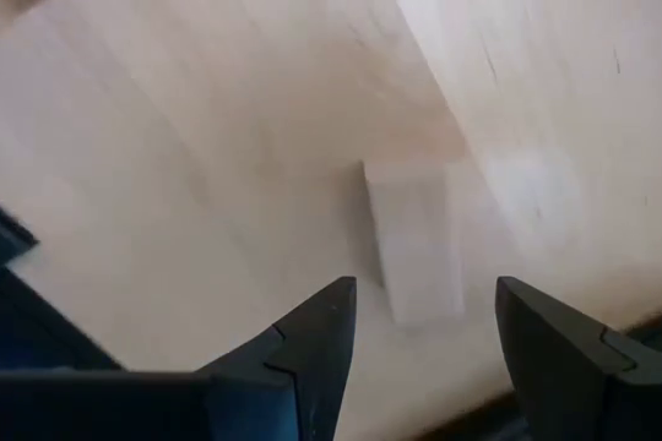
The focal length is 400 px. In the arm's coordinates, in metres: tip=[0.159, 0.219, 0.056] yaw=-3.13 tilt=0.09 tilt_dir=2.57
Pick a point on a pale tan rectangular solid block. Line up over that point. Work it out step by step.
Pale tan rectangular solid block: pixel (408, 183)
Spot straight below the gripper: (401, 205)
Offset right in the picture ≈ 0.003 m
Offset up in the picture ≈ 0.010 m
Picture right, in the arm's axes = (cos(yaw), sin(yaw)) = (cos(-3.13), sin(-3.13)) = (-1.000, -0.012)
Picture up, in the arm's axes = (-sin(yaw), cos(yaw)) = (0.012, -1.000)
Move = offset right × picture right + offset up × picture up = 0.003 × (-1.000, -0.012) + 0.010 × (0.012, -1.000) = (-0.003, -0.010) m
Goal = tip + move = (0.159, 0.219) + (-0.003, -0.010) = (0.156, 0.209) m
Distance to move = √((-0.003)² + (-0.010)²) = 0.010 m
Already lined up (within 0.02 m)? 0.010 < 0.02, so yes
